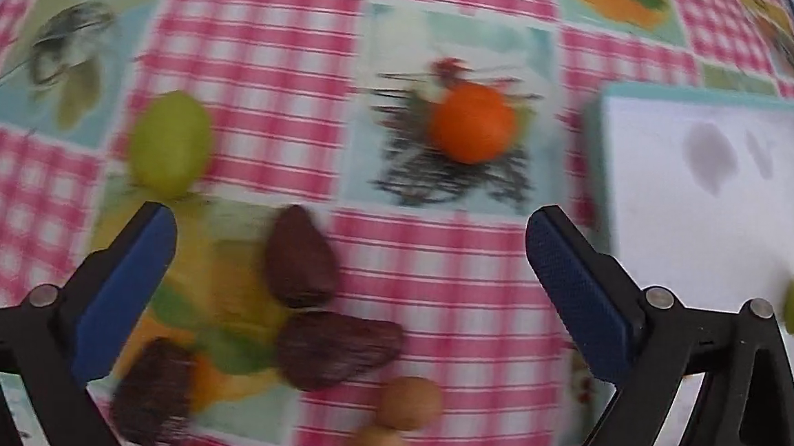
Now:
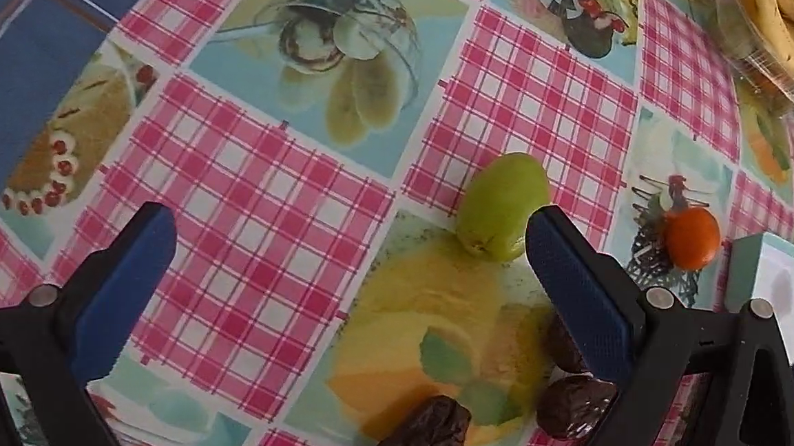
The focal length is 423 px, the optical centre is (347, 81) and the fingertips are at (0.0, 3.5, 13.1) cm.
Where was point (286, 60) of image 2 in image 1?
[32, 85]
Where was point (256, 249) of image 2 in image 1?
[24, 228]
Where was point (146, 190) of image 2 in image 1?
out of view
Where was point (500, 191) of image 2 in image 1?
[155, 136]
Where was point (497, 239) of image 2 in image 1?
[154, 180]
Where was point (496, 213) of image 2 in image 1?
[155, 157]
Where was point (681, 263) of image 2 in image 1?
[464, 157]
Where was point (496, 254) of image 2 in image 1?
[166, 193]
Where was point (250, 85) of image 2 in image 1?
[13, 110]
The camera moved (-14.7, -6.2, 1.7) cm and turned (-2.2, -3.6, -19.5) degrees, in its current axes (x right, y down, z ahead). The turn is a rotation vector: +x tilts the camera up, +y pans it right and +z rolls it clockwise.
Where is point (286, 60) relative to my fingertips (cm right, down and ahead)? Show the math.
In image 1: (32, 85)
Lens distortion: too large to triangulate
Estimated depth ≈ 21.3 cm
Right of the camera = (x - centre x) * depth / focal length = (286 - 347) * 21.3 / 423 = -3.1 cm
Down from the camera = (y - centre y) * depth / focal length = (60 - 81) * 21.3 / 423 = -1.1 cm
Offset = (right, down, depth) - fingertips = (-3.1, -1.1, 21.3) - (0.0, 3.5, 13.1) = (-3.1, -4.6, 8.2) cm
Between the fingers? no
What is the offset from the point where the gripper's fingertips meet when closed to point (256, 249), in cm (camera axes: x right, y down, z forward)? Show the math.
In image 1: (24, 228)
Lens distortion: too large to triangulate
Estimated depth ≈ 17.2 cm
Right of the camera ≈ -4.0 cm
Down from the camera ≈ 7.3 cm
Offset = (right, down, depth) - fingertips = (-4.0, 7.3, 17.2) - (0.0, 3.5, 13.1) = (-4.0, 3.8, 4.1) cm
Between the fingers? no
